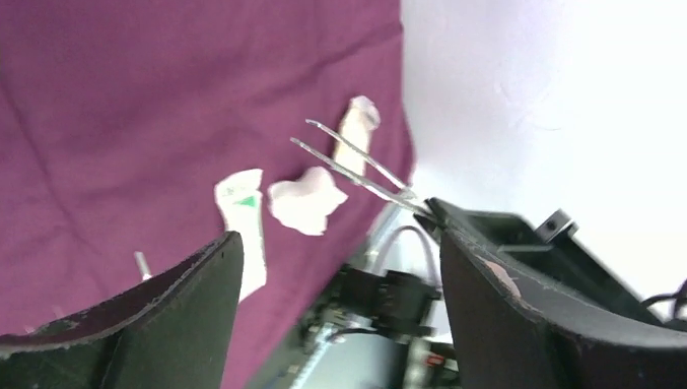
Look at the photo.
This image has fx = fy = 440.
distance point (610, 41) and point (30, 129)
Give it in inches. Tell me briefly. Answer: The distance separating point (610, 41) and point (30, 129) is roughly 26.3 inches.
How far apart are point (480, 108) and point (642, 246) in real space, point to point, in inches? Tell me briefly. Answer: Taking depth into account, point (480, 108) and point (642, 246) are 13.7 inches apart.
Range to point (151, 199), in inches? Tell me briefly. Answer: The estimated depth of point (151, 199) from the camera is 12.8 inches.
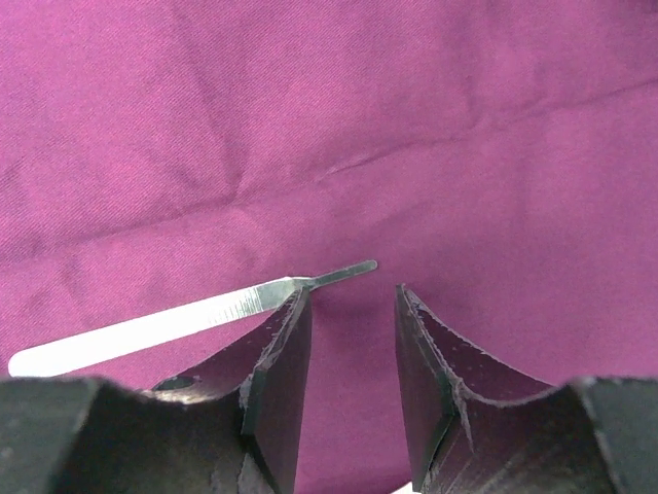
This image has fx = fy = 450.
distance point (195, 320) and point (552, 154)
Give it in inches. Tell me briefly. Answer: The distance separating point (195, 320) and point (552, 154) is roughly 5.5 inches.
How far apart are point (445, 294) and point (24, 347) in real space, point to point, in inches? Tell me briefly. Answer: Taking depth into account, point (445, 294) and point (24, 347) are 5.6 inches apart.
Range to point (195, 320), in inches? Tell me briefly. Answer: The estimated depth of point (195, 320) from the camera is 6.0 inches.
